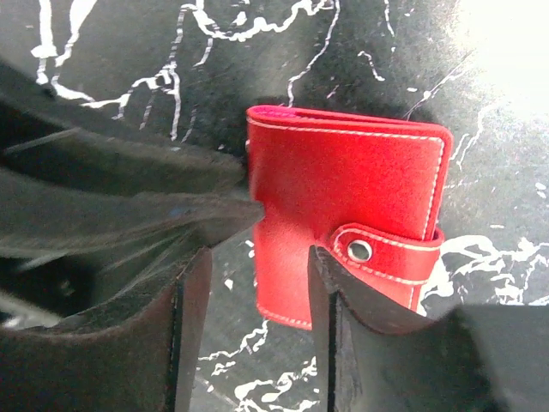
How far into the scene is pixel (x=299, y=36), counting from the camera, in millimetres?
about 137 mm
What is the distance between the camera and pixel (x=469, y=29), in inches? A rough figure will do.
about 5 in
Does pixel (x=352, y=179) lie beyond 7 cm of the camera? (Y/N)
Y
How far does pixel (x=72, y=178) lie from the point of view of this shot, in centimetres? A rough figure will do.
about 12 cm
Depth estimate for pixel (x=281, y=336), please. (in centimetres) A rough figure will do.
about 22 cm
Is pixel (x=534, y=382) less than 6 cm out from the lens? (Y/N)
Y
